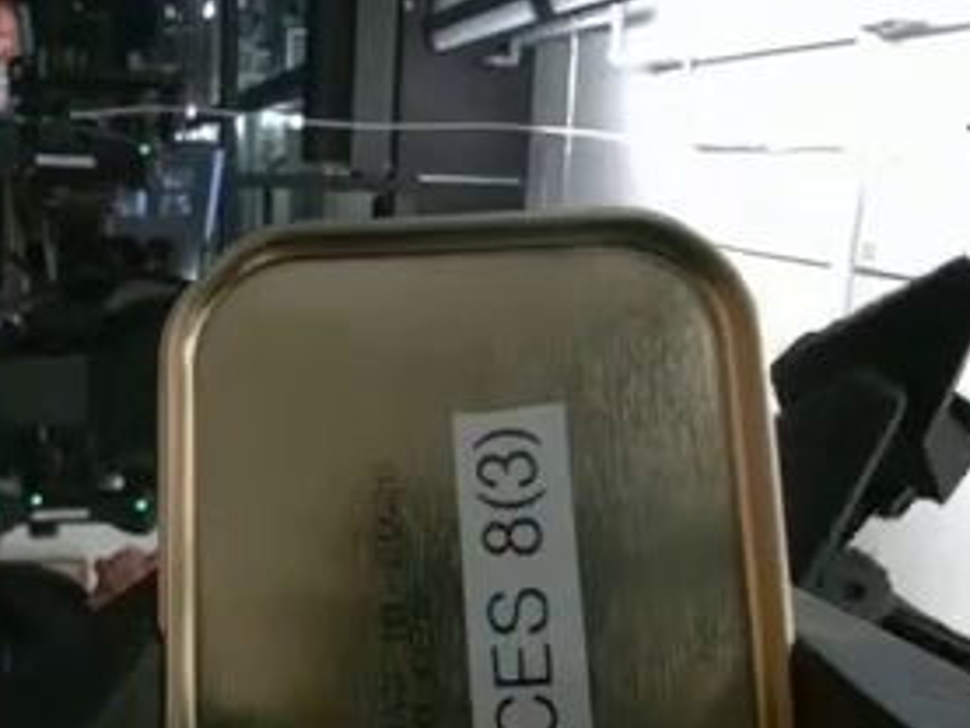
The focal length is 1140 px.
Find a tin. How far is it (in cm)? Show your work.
Position in the image: (477, 635)
Opposite edges: (169, 624), (786, 624)
Span in pixels = 786 - 169 = 617 px
Actual span ≈ 4.8 cm
Depth = focal length * actual span / span in pixels = 1140 * 4.8 / 617 = 8.9 cm
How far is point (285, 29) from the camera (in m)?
4.88
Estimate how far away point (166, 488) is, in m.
0.09
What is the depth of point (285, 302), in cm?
9.5
